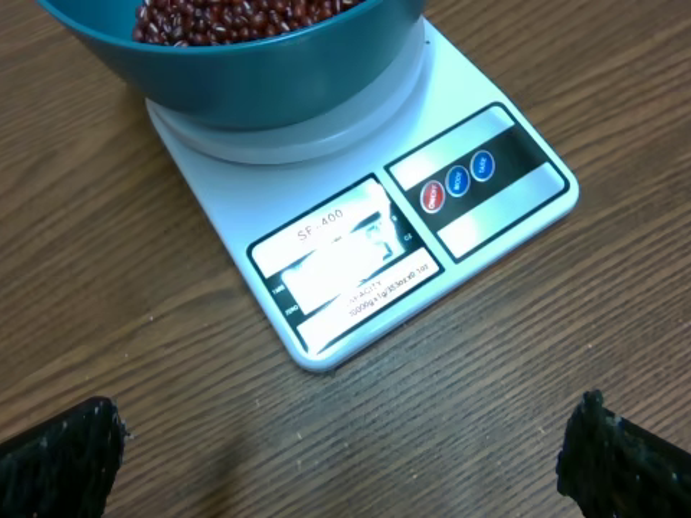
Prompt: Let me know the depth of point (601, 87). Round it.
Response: Approx. 25 cm

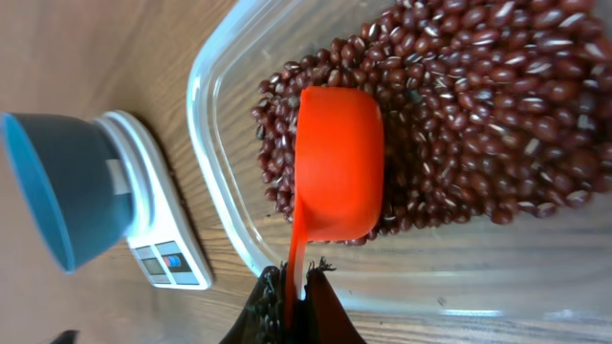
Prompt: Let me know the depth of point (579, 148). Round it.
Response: Approx. 9 cm

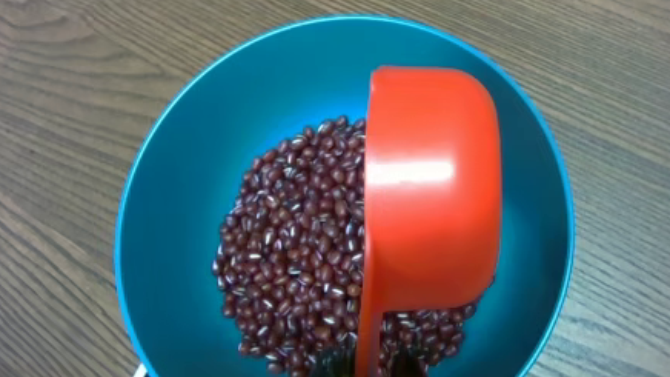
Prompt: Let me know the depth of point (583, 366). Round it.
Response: Approx. 24 cm

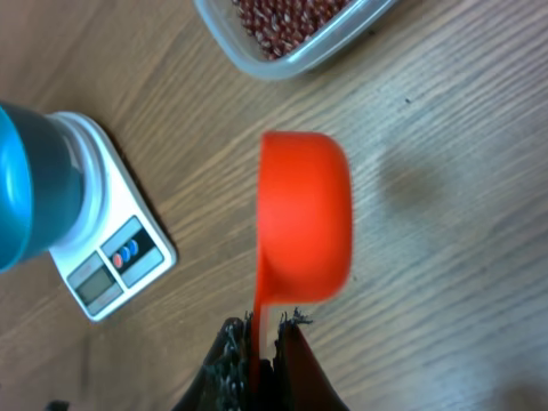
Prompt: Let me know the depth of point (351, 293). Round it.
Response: Approx. 30 cm

